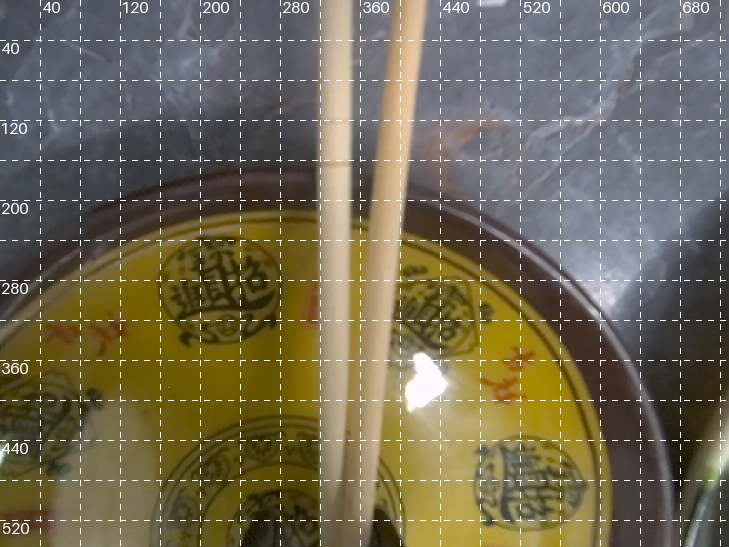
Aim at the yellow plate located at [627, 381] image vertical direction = up
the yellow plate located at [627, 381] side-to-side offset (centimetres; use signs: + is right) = +5.6
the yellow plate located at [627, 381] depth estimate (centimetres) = 8.6
